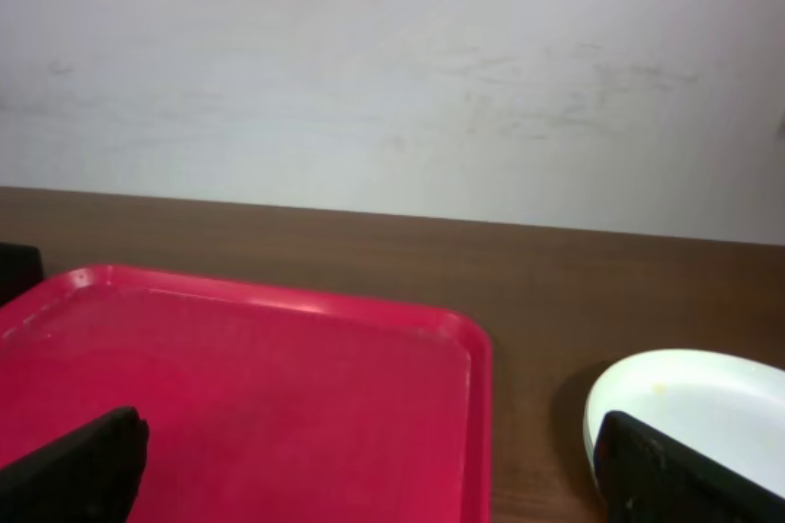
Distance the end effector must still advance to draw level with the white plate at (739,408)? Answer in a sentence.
For the fingertips to be even with the white plate at (739,408), the arm must advance 179 mm.
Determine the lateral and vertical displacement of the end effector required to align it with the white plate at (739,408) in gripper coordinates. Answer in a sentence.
The sideways and vertical offset from the gripper's axis to the white plate at (739,408) is 254 mm to the right and 155 mm down.
